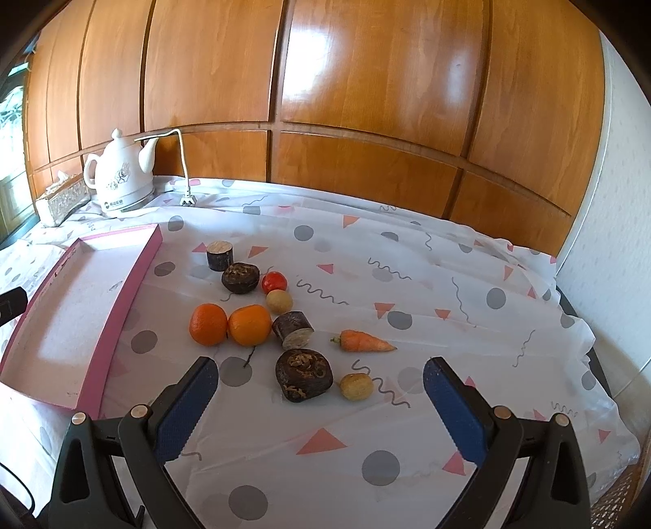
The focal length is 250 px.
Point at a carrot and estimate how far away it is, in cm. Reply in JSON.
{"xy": [351, 340], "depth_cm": 23.1}
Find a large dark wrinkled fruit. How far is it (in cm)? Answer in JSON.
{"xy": [304, 373], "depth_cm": 18.8}
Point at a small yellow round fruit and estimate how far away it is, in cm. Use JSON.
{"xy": [356, 386], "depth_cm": 18.8}
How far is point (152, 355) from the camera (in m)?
0.194
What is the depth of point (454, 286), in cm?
32.1
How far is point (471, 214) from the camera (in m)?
0.459
